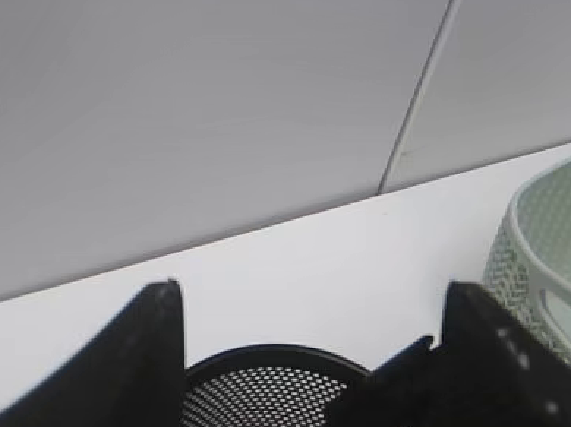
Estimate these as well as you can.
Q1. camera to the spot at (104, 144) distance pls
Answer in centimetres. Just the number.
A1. 27.2

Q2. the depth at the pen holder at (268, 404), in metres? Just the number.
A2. 0.202

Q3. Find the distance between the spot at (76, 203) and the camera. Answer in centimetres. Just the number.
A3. 28.7

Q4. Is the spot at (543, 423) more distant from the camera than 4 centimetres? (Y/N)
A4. Y

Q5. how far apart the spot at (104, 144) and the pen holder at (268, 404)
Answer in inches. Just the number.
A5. 4.8

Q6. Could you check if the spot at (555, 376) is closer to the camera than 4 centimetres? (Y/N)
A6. N

